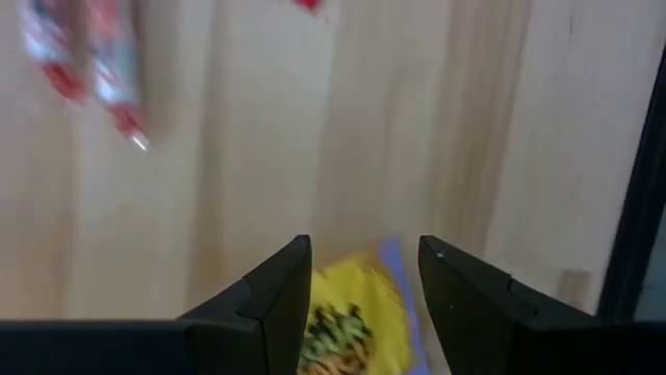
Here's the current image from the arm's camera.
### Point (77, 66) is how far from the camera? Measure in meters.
0.120 meters

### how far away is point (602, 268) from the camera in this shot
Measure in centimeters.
15.6 centimeters

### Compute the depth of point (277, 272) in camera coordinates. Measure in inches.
3.0 inches

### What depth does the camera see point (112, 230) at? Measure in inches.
5.1 inches

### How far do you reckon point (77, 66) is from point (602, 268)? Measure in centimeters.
23.5 centimeters

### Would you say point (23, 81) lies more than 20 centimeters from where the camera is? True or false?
false

